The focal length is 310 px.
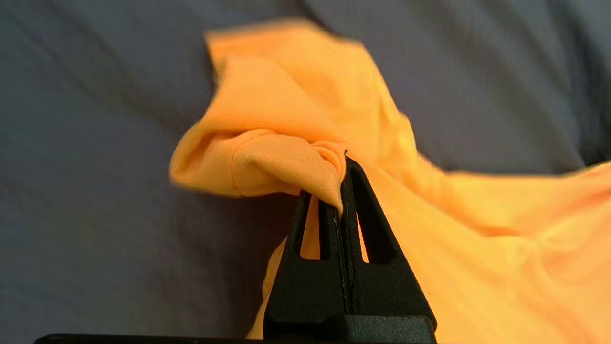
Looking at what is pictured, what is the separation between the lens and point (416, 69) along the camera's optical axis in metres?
0.234

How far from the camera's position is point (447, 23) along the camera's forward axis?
0.817ft

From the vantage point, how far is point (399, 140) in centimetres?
18.2

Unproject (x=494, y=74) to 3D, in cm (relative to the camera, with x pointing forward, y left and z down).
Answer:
(27.6, -16.9, -9.1)

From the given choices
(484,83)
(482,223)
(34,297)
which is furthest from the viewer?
(484,83)

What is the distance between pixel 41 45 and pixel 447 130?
0.258 metres

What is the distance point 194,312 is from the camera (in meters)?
0.153

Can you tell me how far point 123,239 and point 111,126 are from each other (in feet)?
0.179

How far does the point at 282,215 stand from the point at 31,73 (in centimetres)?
13.5

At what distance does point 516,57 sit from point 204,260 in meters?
0.326

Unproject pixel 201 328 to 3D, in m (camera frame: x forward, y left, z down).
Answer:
(0.153, 0.052, 0.076)

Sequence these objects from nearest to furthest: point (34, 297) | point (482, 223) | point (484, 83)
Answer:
point (34, 297)
point (482, 223)
point (484, 83)

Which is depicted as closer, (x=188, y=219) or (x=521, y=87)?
(x=188, y=219)

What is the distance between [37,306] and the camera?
129 millimetres

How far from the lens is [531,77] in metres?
0.299

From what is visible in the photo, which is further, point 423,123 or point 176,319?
point 423,123

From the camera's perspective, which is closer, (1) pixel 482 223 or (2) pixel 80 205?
(2) pixel 80 205

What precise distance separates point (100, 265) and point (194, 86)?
9.9cm

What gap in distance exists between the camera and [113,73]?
0.498 ft

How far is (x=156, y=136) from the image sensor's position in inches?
6.20

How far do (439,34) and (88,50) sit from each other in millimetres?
239

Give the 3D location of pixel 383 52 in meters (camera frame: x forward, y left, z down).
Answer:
(0.221, -0.055, -0.088)

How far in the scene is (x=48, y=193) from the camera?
0.449 feet
